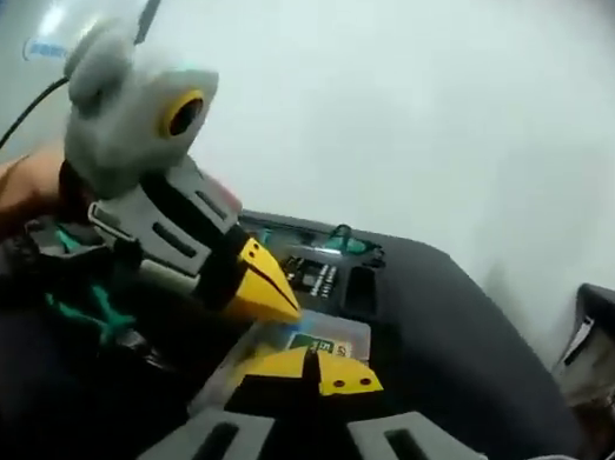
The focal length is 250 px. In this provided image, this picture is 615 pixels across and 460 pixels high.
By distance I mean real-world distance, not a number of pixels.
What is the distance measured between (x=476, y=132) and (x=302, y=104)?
1.546 ft

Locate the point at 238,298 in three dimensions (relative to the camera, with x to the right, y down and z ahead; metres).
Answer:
(-0.036, 0.035, 0.121)

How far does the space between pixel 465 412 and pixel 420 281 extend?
20.4 centimetres

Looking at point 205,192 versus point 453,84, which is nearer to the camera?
point 205,192

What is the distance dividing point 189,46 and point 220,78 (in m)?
0.244

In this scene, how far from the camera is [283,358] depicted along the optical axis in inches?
3.67

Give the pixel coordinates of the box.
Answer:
(324,334)

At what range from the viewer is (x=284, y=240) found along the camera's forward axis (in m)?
0.355

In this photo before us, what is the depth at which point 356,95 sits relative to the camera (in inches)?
22.27

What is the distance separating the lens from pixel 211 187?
0.516 feet

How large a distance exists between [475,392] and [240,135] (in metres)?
0.737

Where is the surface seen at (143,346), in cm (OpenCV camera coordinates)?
(-9.8, 6.8, 11.2)

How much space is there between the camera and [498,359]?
0.501 feet

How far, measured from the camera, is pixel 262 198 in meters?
0.688

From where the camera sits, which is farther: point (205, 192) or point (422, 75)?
point (422, 75)

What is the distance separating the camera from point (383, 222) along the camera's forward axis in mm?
624

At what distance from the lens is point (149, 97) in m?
0.073

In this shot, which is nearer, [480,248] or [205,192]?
[205,192]
